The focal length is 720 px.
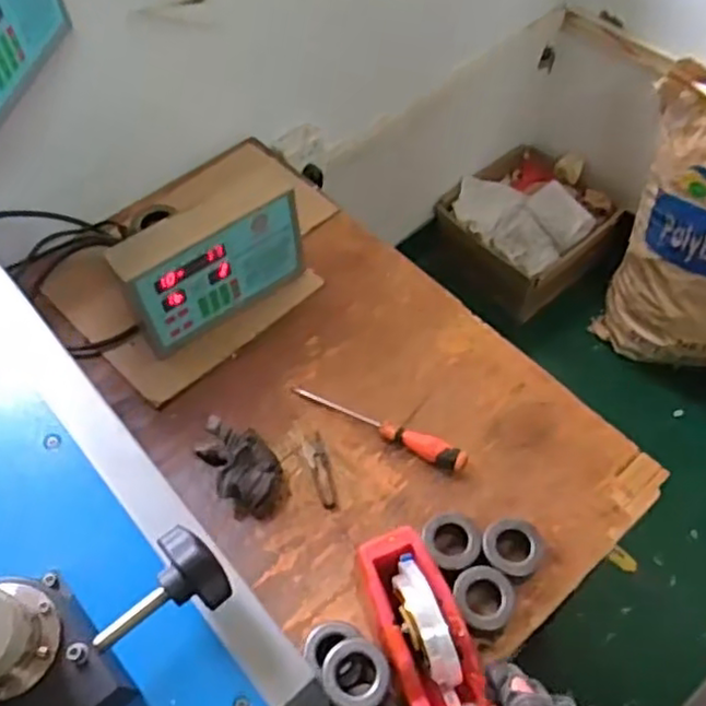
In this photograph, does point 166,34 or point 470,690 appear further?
point 166,34

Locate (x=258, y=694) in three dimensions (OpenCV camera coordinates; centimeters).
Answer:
(-7.0, 25.2, 53.4)

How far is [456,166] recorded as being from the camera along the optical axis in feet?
5.464

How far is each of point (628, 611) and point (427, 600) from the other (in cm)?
86.4

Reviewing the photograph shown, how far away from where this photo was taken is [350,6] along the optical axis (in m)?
1.100

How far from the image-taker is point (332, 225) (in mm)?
1013

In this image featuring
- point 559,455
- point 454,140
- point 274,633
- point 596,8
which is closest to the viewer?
point 274,633

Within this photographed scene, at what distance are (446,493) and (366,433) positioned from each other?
0.385 feet

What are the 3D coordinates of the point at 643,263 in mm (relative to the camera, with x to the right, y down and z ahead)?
(586, -180, 1460)

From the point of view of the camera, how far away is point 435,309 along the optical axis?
935 mm

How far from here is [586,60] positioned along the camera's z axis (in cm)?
155.9

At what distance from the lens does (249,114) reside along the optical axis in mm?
1115

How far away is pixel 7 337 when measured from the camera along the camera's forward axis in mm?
660

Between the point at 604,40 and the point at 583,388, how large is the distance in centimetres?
73.1

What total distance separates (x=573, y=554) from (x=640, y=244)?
885 millimetres

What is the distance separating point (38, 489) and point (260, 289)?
0.429 meters

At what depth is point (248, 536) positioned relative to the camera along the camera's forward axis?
783 millimetres

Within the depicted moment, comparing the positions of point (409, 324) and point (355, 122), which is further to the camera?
point (355, 122)

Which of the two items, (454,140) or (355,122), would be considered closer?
(355,122)

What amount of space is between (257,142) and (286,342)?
389 mm

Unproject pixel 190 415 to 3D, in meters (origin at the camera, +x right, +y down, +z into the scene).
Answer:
(-0.195, 0.075, 0.867)

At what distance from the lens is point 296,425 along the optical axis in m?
0.855

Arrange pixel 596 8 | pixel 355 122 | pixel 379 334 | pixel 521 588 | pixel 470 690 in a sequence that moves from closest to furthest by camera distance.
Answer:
pixel 470 690 → pixel 521 588 → pixel 379 334 → pixel 355 122 → pixel 596 8
